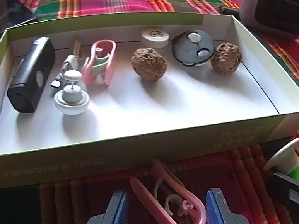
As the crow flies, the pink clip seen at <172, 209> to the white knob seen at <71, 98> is 3.9 inches.
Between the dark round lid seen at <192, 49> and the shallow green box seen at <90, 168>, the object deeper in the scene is the dark round lid.
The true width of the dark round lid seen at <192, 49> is 1.6 inches.
